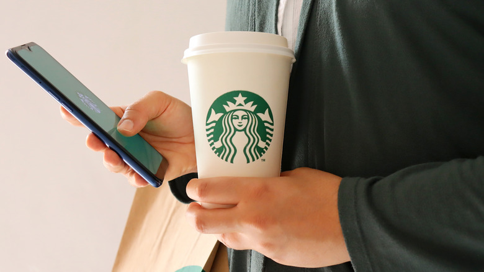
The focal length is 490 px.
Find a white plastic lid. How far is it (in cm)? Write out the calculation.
Location: (237, 43)
Endpoints: (189, 43), (286, 43)
Span in pixels = 286 - 189 = 97 px
Actual span ≈ 7.6 cm
Distance from the camera = focal length · actual span / span in pixels = 490 · 7.6 / 97 = 38.4 cm
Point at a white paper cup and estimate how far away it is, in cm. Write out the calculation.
Location: (239, 101)
Endpoints: (213, 207), (239, 31)
Span in pixels = √((239 - 213)² + (207 - 31)²) = 178 px
Actual span ≈ 14.1 cm
Distance from the camera = focal length · actual span / span in pixels = 490 · 14.1 / 178 = 38.8 cm
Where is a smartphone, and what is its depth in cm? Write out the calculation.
Location: (89, 110)
Endpoints: (14, 47), (162, 176)
Span in pixels = √((162 - 14)² + (176 - 47)²) = 196 px
Actual span ≈ 16.6 cm
Distance from the camera = focal length · actual span / span in pixels = 490 · 16.6 / 196 = 41.5 cm
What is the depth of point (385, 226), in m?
0.337
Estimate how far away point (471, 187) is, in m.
0.324
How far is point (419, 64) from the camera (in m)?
0.377
